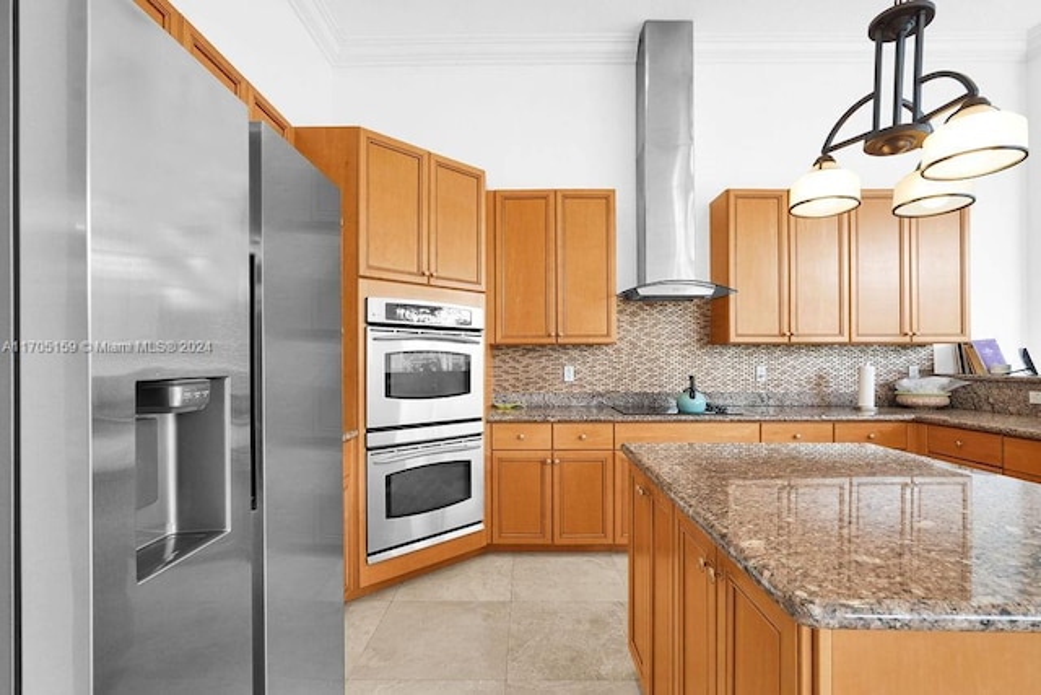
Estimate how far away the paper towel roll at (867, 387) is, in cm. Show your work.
Opposite edges: (867, 363), (866, 411)
True size ≈ 34.2 cm
Apparent size = √((867 − 866)² + (411 − 363)²) = 48 px
Focal length ≈ 500 px
Depth = focal length × true size / apparent size = 500 × 34.2 / 48 = 356.2 cm
